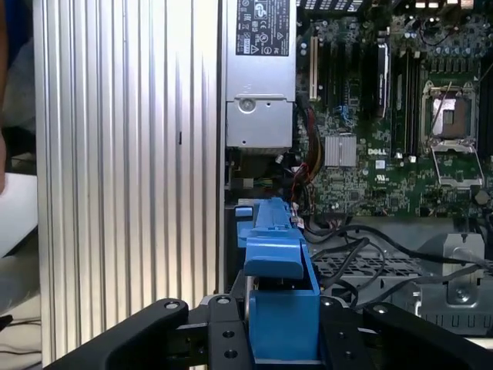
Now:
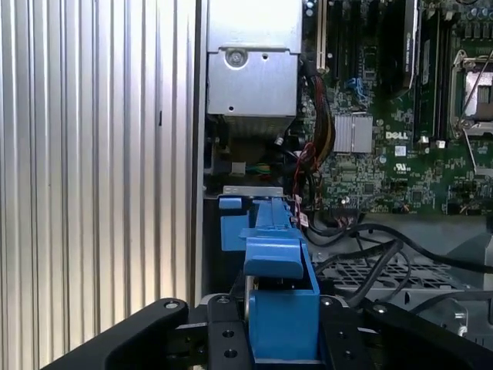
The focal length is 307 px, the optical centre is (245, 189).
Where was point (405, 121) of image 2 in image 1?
[384, 140]
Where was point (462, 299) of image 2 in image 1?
[423, 283]
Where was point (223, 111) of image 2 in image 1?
[238, 144]
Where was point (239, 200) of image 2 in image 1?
[250, 209]
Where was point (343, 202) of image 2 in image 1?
[333, 207]
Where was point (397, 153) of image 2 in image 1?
[377, 166]
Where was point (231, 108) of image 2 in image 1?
[244, 142]
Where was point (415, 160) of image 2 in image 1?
[392, 172]
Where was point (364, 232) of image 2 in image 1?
[351, 232]
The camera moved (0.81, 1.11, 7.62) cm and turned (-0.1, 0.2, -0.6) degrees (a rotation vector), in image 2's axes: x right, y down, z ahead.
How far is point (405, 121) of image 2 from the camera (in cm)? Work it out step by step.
Match in image 1: (384, 140)
Lens distortion: small
Corrected for the turn = (384, 140) rotated by (0.1, -0.2, 0.6) degrees = (383, 141)
Shift in x = 383 − 405 = -22 px
Pixels from centre = 383 − 245 = 138 px
Depth = (focal length × move right − pixels from centre × move ahead) ÷ shift = (307 × 0.81 − 138 × 7.62) ÷ (-22) = (248.67 − 1051.56) ÷ (-22) = -802.89 ÷ (-22) = 36.5 cm
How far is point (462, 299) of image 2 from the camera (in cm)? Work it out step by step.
Match in image 1: (423, 283)
Lens distortion: small
Corrected for the turn = (423, 283) rotated by (0.1, -0.2, 0.6) degrees = (420, 284)
Shift in x = 420 − 462 = -42 px
Pixels from centre = 420 − 245 = 175 px
Depth = (focal length × move right − pixels from centre × move ahead) ÷ shift = (307 × 0.81 − 175 × 7.62) ÷ (-42) = (248.67 − 1333.5) ÷ (-42) = -1084.83 ÷ (-42) = 25.8 cm
